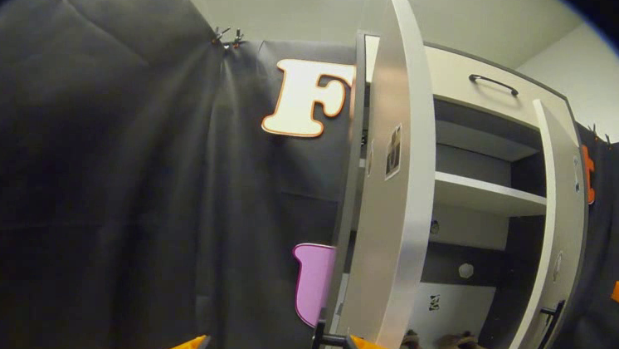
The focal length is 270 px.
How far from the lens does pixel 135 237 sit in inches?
17.02

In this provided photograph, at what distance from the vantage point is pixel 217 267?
657mm

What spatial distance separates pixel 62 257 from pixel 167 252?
307mm

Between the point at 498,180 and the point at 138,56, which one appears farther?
the point at 498,180

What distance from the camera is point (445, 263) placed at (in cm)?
59.4

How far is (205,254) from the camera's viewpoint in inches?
25.28

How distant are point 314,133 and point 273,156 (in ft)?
0.442

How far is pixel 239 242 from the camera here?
0.682 m

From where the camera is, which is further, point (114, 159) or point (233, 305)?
point (233, 305)

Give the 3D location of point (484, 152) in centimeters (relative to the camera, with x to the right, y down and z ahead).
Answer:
(47.8, -9.2, 61.2)

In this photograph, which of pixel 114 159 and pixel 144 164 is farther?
pixel 144 164

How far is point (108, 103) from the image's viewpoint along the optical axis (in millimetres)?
340

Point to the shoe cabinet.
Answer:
[480,195]

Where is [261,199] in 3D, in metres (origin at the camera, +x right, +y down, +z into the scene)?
(-0.128, 0.074, 0.701)

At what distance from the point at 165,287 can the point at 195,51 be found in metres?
0.715

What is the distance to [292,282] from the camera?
0.658 m

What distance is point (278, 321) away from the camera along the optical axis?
0.633 metres

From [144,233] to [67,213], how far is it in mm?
223
